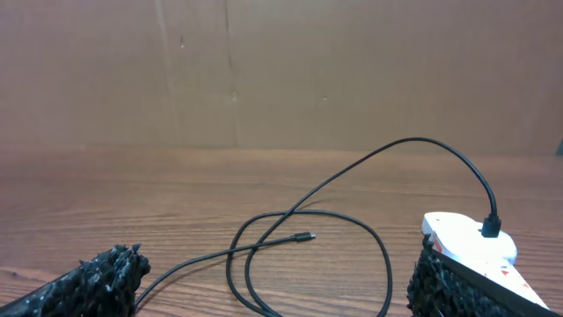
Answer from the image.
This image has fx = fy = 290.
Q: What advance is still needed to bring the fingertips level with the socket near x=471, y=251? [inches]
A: 5.6 in
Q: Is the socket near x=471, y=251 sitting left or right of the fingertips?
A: right
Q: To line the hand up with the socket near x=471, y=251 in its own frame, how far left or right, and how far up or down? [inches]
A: right: 7.4 in; down: 5.0 in
